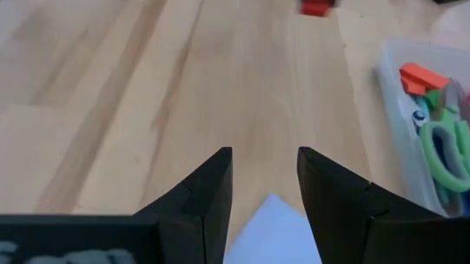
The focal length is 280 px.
Q: The scissors located at (459, 167), left of the hand or right of it?
A: right
Q: Are my finger tips less than 200 millimetres off from the red eraser located at (424, 76)?
A: no
Q: tcp to the scissors located at (459, 167) along the approach axis, how far
A: about 91 millimetres
Q: In the end effector frame, what up/down move lines me up with the scissors located at (459, 167)?
A: 62 millimetres down
